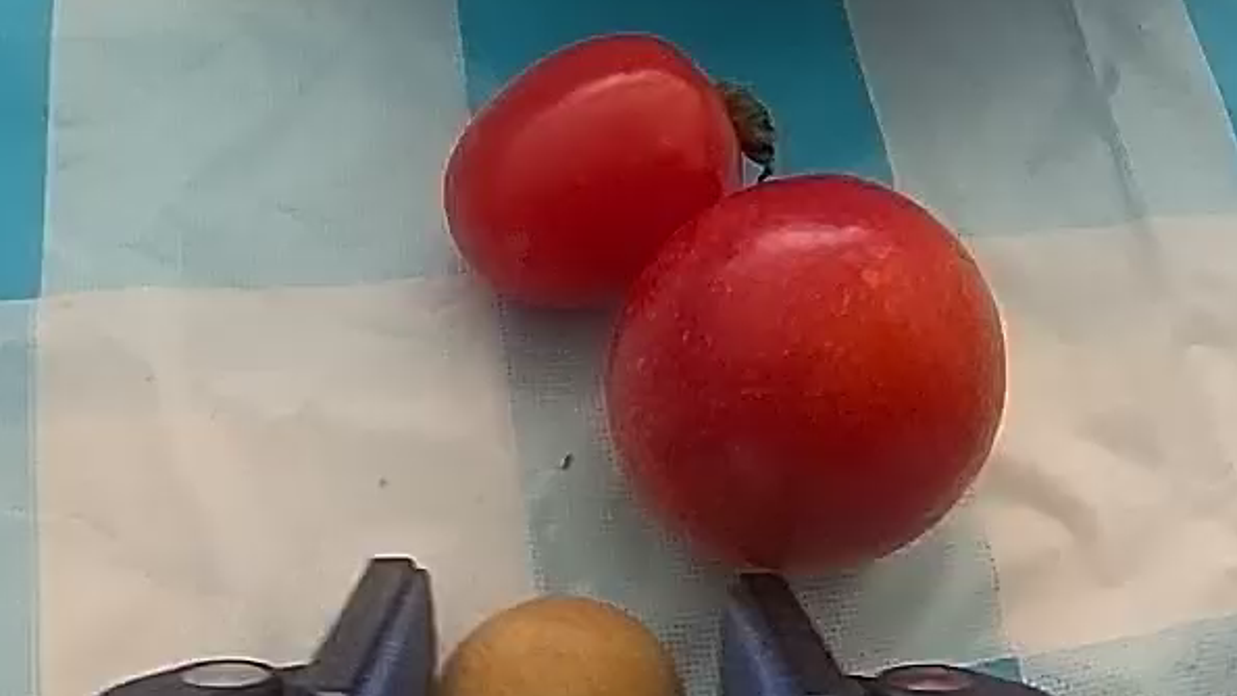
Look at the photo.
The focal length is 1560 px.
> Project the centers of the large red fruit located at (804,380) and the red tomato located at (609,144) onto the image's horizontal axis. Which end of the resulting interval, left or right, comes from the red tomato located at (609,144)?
left
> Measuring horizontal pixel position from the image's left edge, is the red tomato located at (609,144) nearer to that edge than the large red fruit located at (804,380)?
yes
